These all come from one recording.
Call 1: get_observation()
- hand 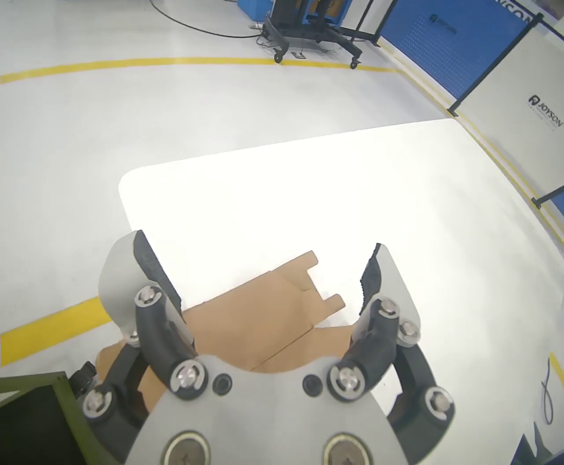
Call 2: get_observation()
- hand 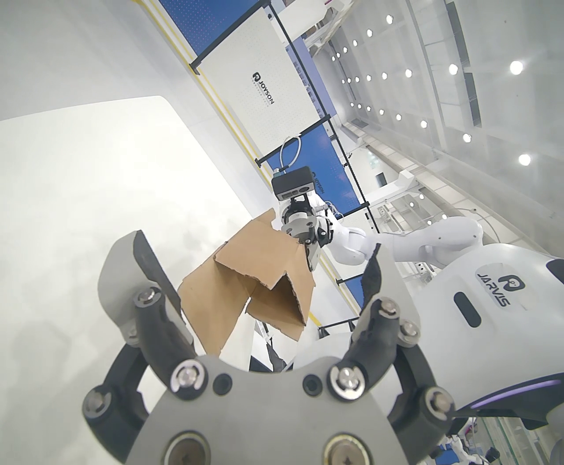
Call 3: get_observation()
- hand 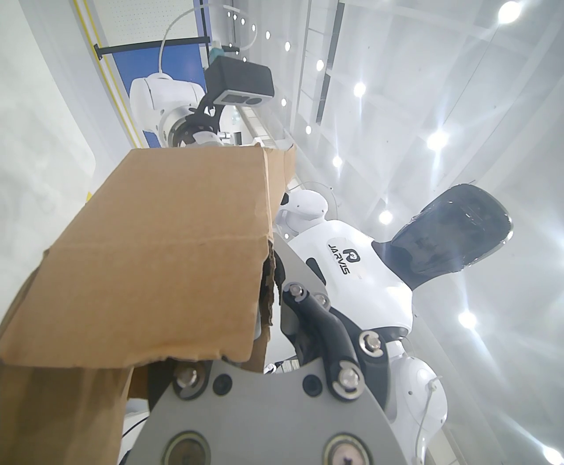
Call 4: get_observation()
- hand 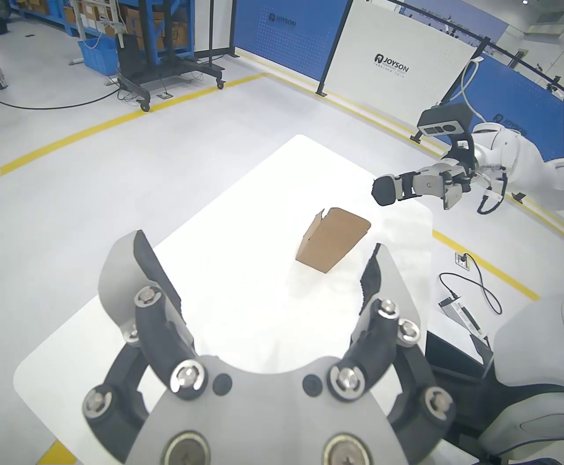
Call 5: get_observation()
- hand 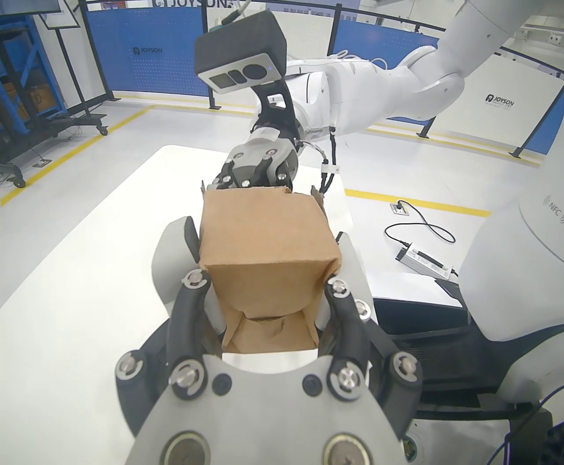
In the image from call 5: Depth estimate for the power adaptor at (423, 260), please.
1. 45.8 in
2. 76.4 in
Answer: 1. 45.8 in
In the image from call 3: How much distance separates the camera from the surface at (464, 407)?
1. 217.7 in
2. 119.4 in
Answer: 2. 119.4 in
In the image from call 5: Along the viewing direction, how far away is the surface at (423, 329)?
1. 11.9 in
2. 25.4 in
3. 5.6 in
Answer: 2. 25.4 in
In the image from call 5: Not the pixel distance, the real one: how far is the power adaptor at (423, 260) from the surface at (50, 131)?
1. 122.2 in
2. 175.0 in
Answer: 1. 122.2 in
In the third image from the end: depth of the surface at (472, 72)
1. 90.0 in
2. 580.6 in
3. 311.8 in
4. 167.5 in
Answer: 1. 90.0 in
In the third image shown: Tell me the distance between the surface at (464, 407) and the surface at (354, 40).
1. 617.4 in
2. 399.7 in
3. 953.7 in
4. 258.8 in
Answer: 4. 258.8 in
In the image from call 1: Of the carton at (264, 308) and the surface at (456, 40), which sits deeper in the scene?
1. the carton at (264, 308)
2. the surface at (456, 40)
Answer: 2. the surface at (456, 40)
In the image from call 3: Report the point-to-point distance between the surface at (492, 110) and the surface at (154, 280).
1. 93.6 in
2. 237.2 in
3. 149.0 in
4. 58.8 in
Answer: 3. 149.0 in
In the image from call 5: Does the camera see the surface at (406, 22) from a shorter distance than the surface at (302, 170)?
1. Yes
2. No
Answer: 2. No
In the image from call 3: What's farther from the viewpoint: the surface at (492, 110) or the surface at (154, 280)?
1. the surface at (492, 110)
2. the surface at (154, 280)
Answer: 1. the surface at (492, 110)
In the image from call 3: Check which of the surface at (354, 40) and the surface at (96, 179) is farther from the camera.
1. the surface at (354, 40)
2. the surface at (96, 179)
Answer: 1. the surface at (354, 40)
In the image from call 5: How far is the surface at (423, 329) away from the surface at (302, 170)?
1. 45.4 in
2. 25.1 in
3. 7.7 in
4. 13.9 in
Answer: 2. 25.1 in
